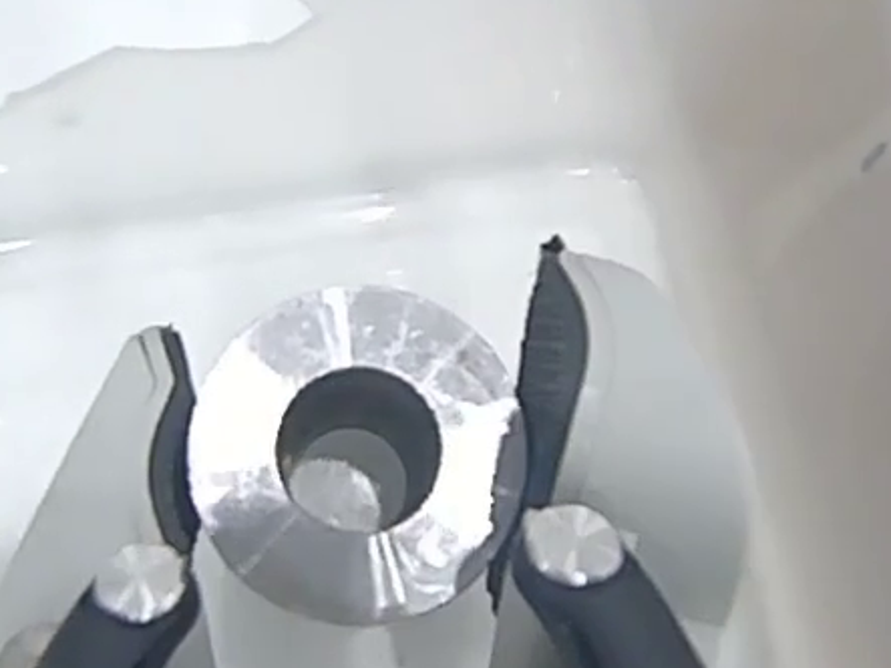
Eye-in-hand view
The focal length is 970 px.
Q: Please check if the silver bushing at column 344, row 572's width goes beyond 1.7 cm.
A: yes
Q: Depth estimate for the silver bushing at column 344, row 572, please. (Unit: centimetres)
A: Looks like 10.2 cm.
